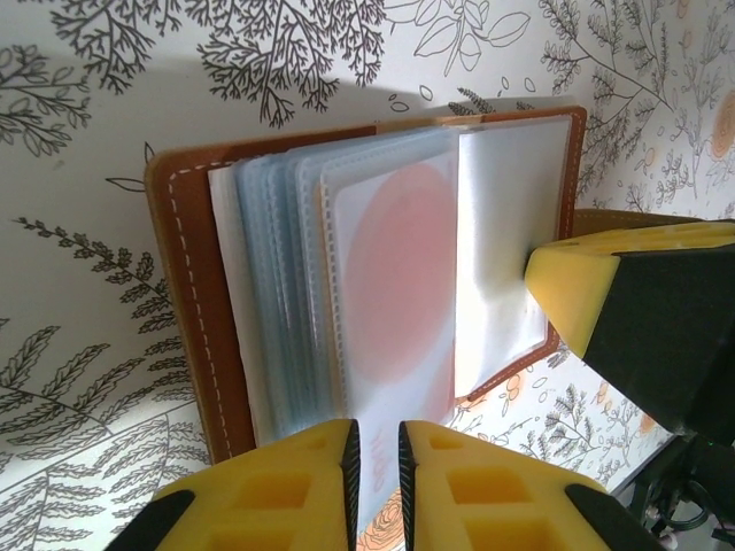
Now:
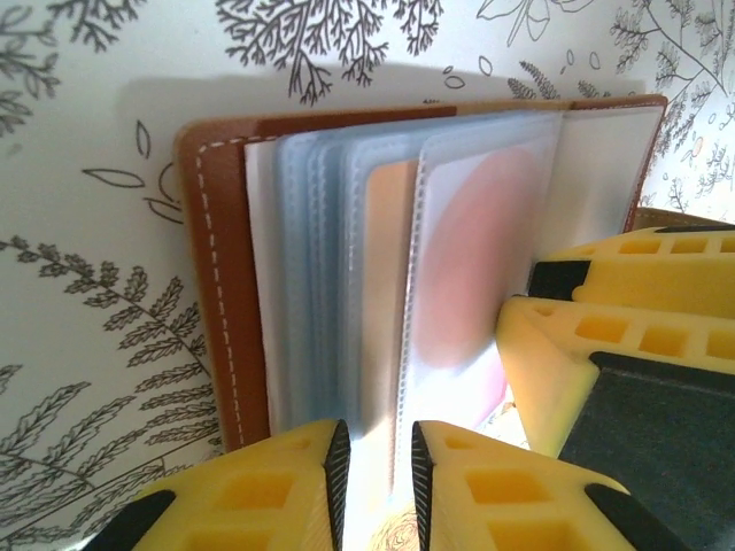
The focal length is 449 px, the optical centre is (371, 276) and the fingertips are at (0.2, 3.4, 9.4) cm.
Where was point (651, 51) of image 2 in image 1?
[585, 74]
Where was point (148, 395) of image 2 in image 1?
[155, 358]
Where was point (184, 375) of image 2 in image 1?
[183, 344]
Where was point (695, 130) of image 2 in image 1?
[644, 141]
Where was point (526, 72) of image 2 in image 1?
[465, 96]
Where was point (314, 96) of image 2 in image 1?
[280, 121]
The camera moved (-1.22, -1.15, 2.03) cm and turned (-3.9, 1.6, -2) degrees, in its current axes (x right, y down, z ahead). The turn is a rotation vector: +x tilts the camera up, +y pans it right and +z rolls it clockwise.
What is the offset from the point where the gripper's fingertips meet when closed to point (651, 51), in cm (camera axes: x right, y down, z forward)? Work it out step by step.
Same point in image 1: (585, 74)
Lens distortion: small
With the camera's turn undone = (585, 74) rotated by (3.9, -1.6, 2) degrees = (584, 47)
Shift in x = 584 - 651 = -67 px
Pixels from centre = 584 - 371 = 213 px
Depth = (focal length * move right - pixels from centre * move ahead) / shift = (449 * (-1.22) - 213 * 2.03) / (-67) = (-547.78 - 432.39) / (-67) = -980.17 / (-67) = 14.6 cm
Right of the camera = (x - centre x) * depth / focal length = (651 - 371) * 14.6 / 449 = 9.1 cm
Down from the camera = (y - centre y) * depth / focal length = (51 - 276) * 14.6 / 449 = -7.3 cm
Offset = (right, down, depth) - fingertips = (9.1, -7.3, 14.6) - (0.2, 3.4, 9.4) = (8.9, -10.7, 5.2) cm
Between the fingers? no
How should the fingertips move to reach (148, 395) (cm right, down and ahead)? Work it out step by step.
Same point in image 1: (155, 358)
Lens distortion: small
With the camera's turn undone = (155, 358) rotated by (3.9, -1.6, 2) degrees = (139, 320)
Shift in y = 320 - 395 = -75 px
Pixels from centre = 320 - 276 = 44 px
Depth = (focal length * move down - pixels from centre * move ahead) / shift = (449 * (-1.15) - 44 * 2.03) / (-75) = (-516.35 - 89.32) / (-75) = -605.67 / (-75) = 8.1 cm
Right of the camera = (x - centre x) * depth / focal length = (148 - 371) * 8.1 / 449 = -4.0 cm
Down from the camera = (y - centre y) * depth / focal length = (395 - 276) * 8.1 / 449 = 2.1 cm
Offset = (right, down, depth) - fingertips = (-4.0, 2.1, 8.1) - (0.2, 3.4, 9.4) = (-4.2, -1.3, -1.3) cm
Between the fingers? maybe
